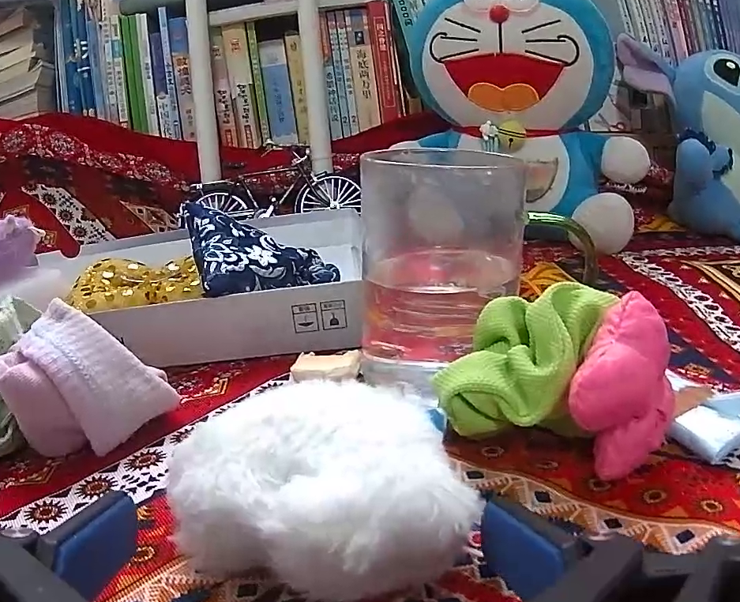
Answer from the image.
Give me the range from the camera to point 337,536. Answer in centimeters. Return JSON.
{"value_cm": 13.2}
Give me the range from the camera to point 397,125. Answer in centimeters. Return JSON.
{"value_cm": 55.8}
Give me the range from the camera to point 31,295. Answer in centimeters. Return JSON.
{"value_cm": 31.5}
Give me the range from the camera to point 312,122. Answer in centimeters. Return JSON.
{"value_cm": 55.4}
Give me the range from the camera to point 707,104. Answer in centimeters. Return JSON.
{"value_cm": 45.6}
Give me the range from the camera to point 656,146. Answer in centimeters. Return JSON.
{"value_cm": 55.3}
